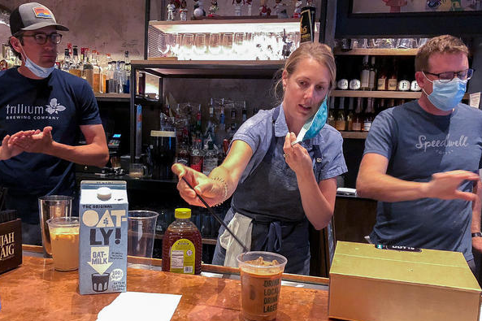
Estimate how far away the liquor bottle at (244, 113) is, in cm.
405.1
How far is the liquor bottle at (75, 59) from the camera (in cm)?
394.5
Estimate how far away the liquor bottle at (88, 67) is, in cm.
382.8
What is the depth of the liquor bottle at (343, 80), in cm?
364.6
